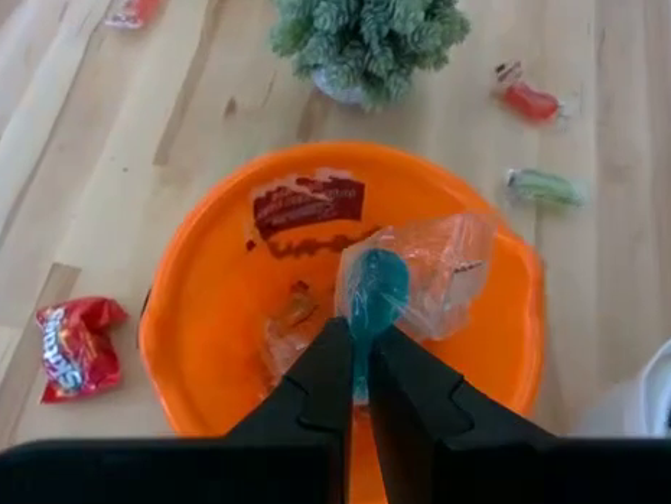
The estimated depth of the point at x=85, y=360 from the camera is 11.5 in.
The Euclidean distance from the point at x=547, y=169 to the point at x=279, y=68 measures 9.6 in.
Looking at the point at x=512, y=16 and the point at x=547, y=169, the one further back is the point at x=512, y=16.
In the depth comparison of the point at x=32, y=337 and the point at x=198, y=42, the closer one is the point at x=32, y=337.
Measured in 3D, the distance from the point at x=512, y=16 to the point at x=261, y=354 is 15.4 in.
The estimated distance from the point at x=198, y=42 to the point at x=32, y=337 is 11.2 in.
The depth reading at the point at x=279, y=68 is 16.2 in.
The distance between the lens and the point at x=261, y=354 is 10.7 in.
